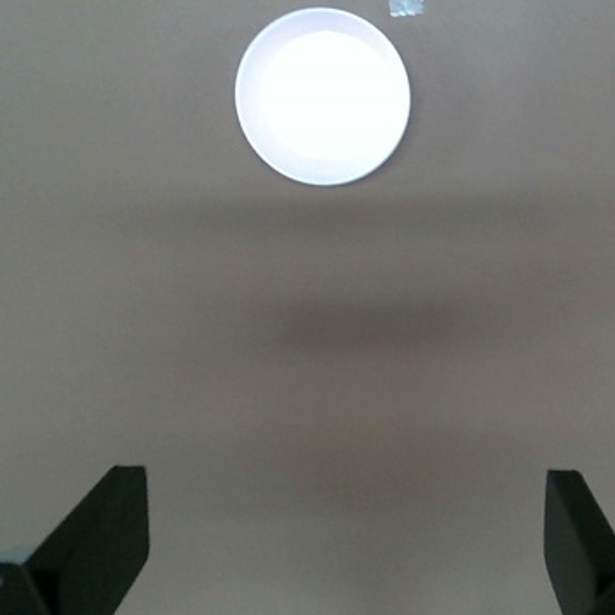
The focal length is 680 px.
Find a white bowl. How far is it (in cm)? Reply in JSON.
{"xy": [321, 94], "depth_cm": 50.4}
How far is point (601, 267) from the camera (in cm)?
54.1
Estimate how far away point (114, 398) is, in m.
0.567
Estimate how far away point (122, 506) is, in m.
0.137
